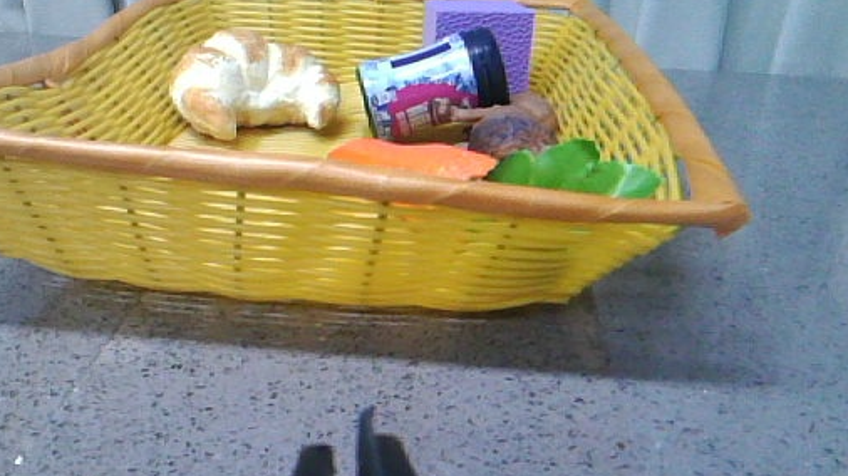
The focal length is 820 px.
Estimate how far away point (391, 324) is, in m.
0.311
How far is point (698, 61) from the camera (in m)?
0.706
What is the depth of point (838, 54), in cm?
69.1
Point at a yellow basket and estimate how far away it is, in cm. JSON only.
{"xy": [64, 155], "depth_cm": 25.3}
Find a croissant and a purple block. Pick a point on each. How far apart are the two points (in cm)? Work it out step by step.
Croissant: at (235, 81), depth ≈ 46.9 cm
Purple block: at (511, 20), depth ≈ 48.9 cm
Gap across the image ≈ 16.6 cm
Depth gap = 48.9 − 46.9 = 2.0 cm
Distance = √(gap across the image² + depth gap²) = √(16.6² + 2.0²) = 16.7 cm
